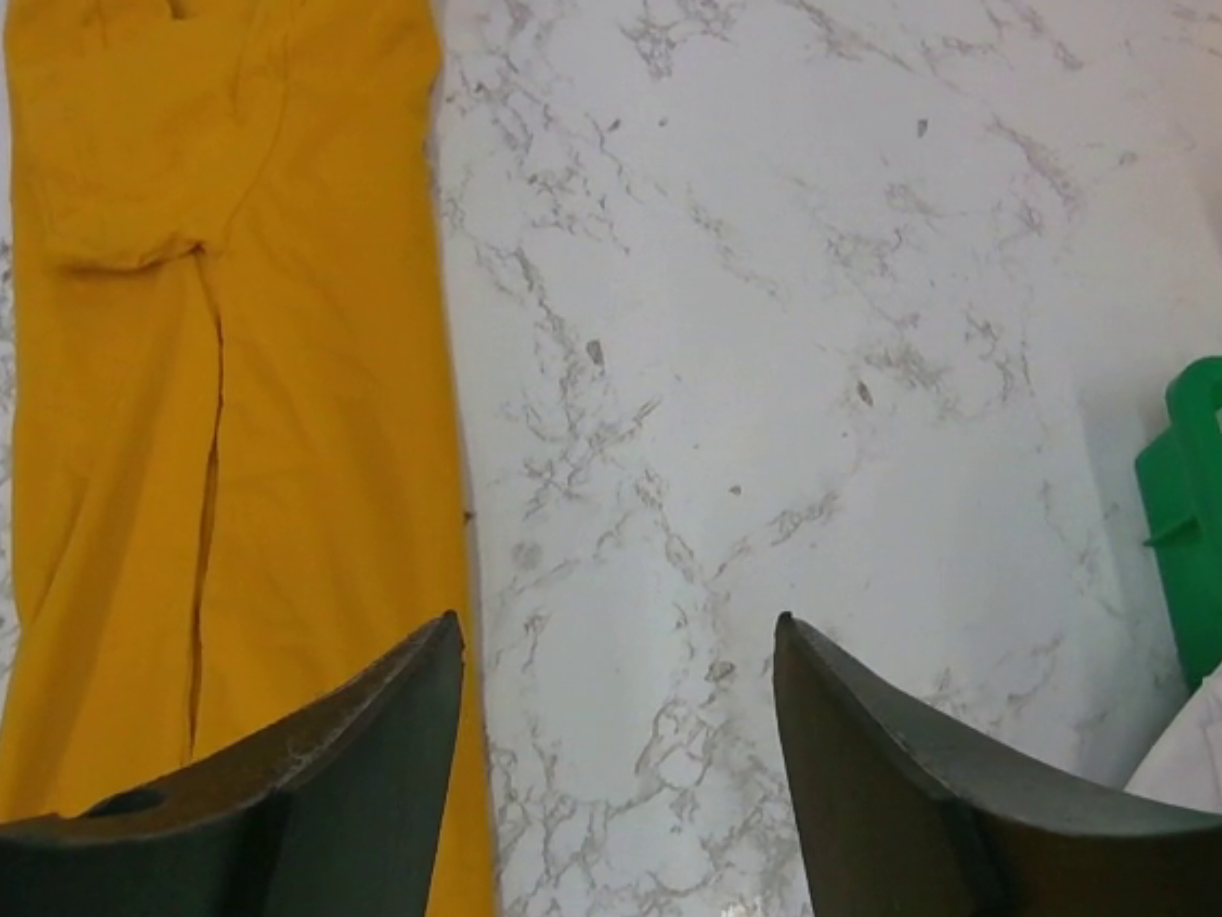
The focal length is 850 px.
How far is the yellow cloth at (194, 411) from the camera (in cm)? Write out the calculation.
Physical size ≈ 19.7 cm
Edge pixels: (18, 411), (453, 411)
Apparent size = 453 - 18 = 435 px
Distance from the camera = focal length × physical size / apparent size = 850 × 19.7 / 435 = 38.5 cm
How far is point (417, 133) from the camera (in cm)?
43.7
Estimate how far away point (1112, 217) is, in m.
0.440
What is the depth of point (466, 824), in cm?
31.9
